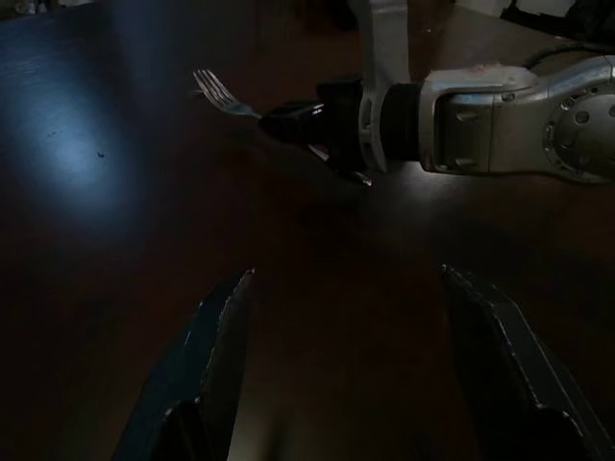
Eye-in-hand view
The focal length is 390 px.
Given the spot at <75, 360> and the fork at <218, 93>, return the one farther from the camera. Answer in a sentence.
The fork at <218, 93> is deeper.
The spot at <565, 412>: less than 4.4 in from camera? Write 1 for yes and 0 for no.
1
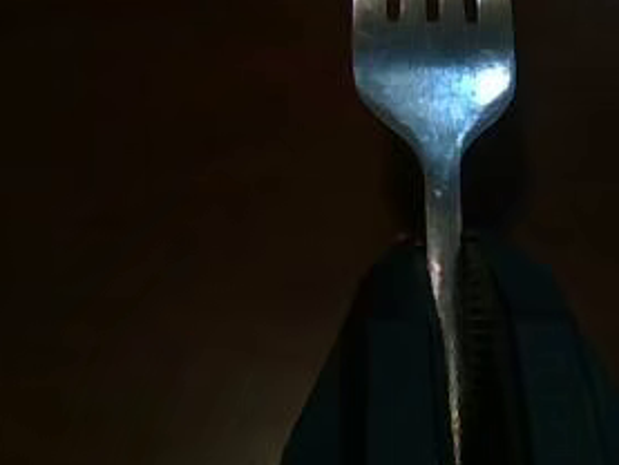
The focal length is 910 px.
Given the spot at <195, 74> and the silver fork at <436, 48>, return the one farther from the camera. Answer in a sentence.
The spot at <195, 74> is deeper.
The spot at <45, 383>: less than 9.3 in from camera? Write 1 for yes and 0 for no.
1
